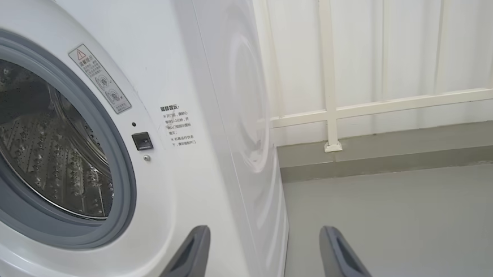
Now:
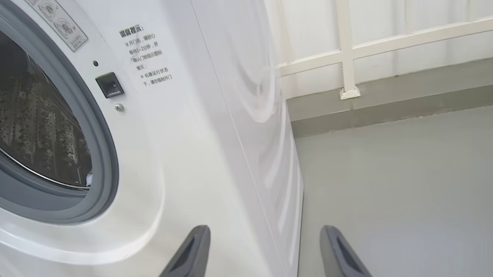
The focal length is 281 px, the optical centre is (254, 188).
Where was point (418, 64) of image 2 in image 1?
[394, 125]
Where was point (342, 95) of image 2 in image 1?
[326, 148]
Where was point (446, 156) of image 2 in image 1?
[415, 208]
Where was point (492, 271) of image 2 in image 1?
out of view
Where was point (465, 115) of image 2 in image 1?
[433, 173]
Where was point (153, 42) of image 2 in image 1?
[185, 117]
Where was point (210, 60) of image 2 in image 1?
[223, 128]
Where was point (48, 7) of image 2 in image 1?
[103, 80]
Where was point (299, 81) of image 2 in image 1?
[289, 131]
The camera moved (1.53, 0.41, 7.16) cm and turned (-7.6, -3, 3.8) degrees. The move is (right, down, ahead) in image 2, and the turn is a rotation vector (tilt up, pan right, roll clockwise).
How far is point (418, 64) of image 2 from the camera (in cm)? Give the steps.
In image 1: (394, 125)
Lens distortion: small
Without the rotation = (394, 125) rotated by (7.6, 3, -3.8) degrees = (413, 71)
Shift in y = 71 − 64 = 7 px, too small to triangulate
Depth ≈ 101.9 cm
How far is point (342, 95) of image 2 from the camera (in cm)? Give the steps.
In image 1: (326, 148)
Lens distortion: small
Without the rotation = (326, 148) rotated by (7.6, 3, -3.8) degrees = (340, 103)
Shift in y = 103 − 95 = 8 px, too small to triangulate
Depth ≈ 101.0 cm
